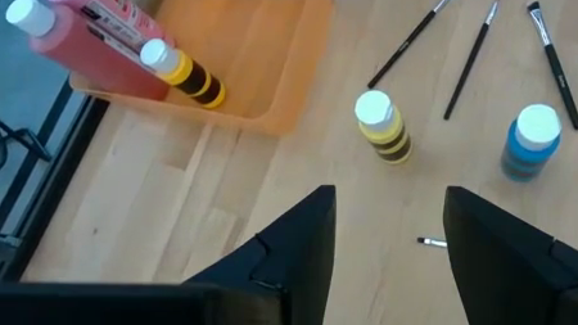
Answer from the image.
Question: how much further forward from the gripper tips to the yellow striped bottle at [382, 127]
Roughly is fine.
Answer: About 19 centimetres.

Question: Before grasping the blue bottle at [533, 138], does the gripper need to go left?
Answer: No.

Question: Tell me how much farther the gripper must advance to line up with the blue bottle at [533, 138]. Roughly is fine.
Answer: About 15 centimetres.

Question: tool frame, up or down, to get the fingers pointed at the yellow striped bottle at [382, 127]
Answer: Down.

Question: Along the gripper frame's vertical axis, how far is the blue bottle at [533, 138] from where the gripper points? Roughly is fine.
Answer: 4 centimetres down.

